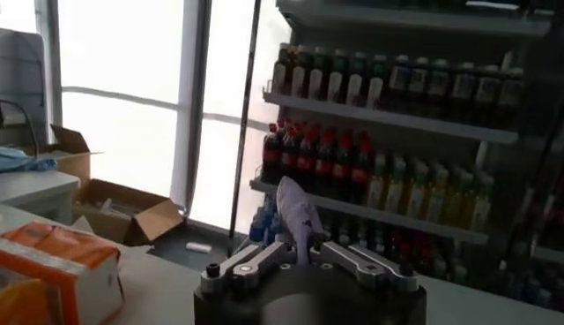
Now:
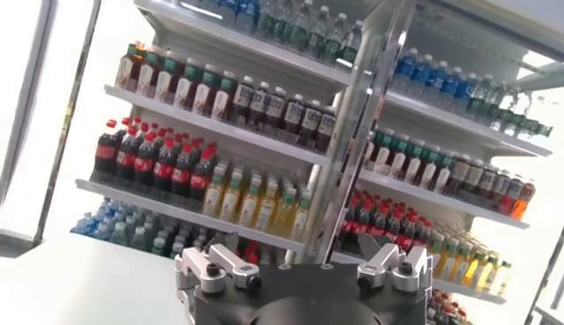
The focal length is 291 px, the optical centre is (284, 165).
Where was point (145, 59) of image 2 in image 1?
[297, 61]
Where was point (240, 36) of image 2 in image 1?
[392, 13]
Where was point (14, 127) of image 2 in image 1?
[190, 139]
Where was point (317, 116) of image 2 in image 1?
[496, 84]
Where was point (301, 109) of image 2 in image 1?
[473, 79]
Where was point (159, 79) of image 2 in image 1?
[311, 77]
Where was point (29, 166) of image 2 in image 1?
[203, 170]
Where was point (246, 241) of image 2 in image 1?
[413, 233]
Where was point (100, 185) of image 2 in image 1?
[270, 185]
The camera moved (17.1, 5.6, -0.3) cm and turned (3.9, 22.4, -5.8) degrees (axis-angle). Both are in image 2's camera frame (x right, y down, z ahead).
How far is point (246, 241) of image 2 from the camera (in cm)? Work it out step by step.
Match in image 1: (413, 233)
Lens distortion: small
With the camera's turn undone = (413, 233) rotated by (-3.9, -22.4, 5.8) degrees = (285, 254)
Parallax in x = 285 − 246 = 39 px
Pixels from centre = 285 − 284 = 1 px
Depth = (focal length × move right − pixels from centre × move ahead) ÷ parallax = (291 × 17.1 − 1 × (-0.3)) ÷ 39 = (4976.1 − (-0.3)) ÷ 39 = 4976.4 ÷ 39 = 127.6 cm
